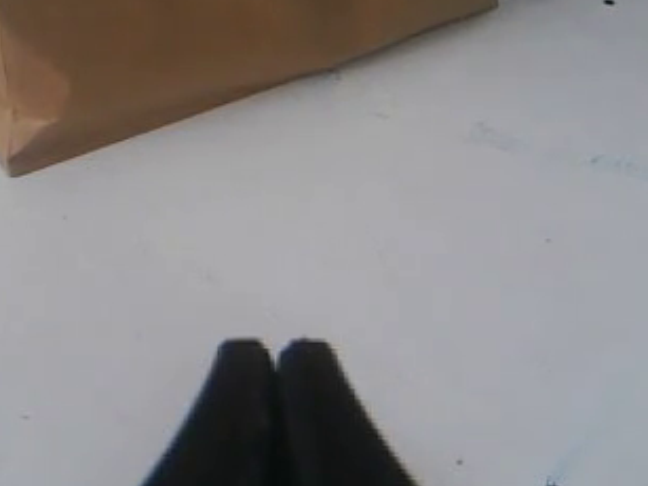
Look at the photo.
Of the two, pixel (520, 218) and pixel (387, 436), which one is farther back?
pixel (520, 218)
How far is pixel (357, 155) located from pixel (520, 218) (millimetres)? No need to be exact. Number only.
56
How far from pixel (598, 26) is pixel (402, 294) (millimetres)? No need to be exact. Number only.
179
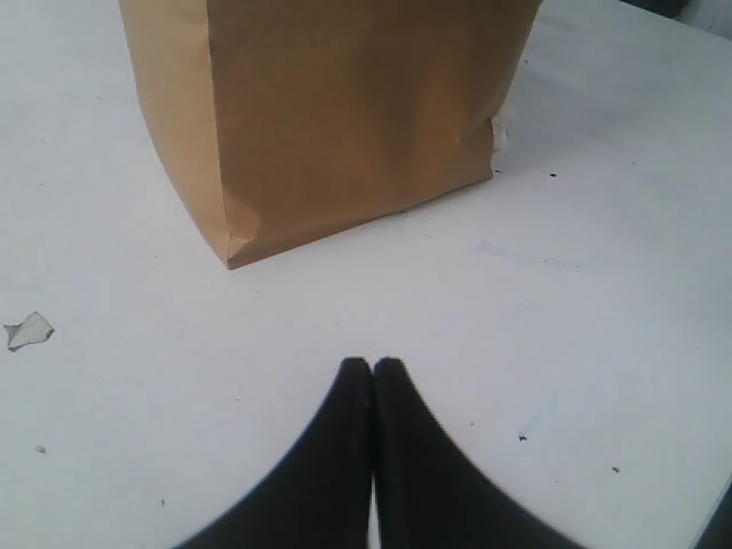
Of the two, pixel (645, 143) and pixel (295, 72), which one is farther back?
pixel (645, 143)
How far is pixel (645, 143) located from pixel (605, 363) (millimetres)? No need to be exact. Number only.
259
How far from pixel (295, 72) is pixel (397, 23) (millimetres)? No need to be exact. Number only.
53
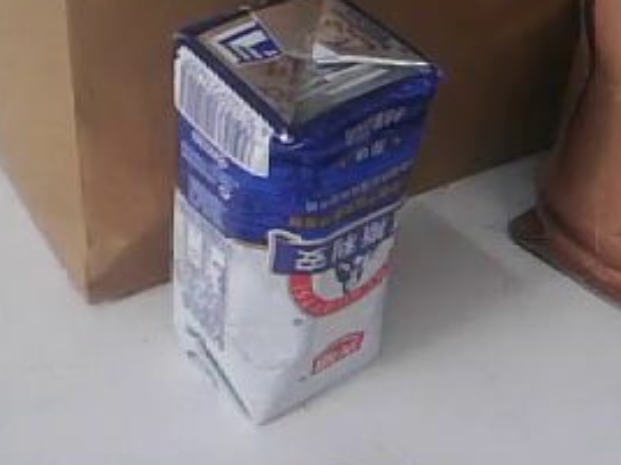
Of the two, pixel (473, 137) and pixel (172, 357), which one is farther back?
pixel (473, 137)
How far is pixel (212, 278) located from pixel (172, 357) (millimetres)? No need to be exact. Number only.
50
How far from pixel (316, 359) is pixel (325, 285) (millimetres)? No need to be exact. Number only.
29
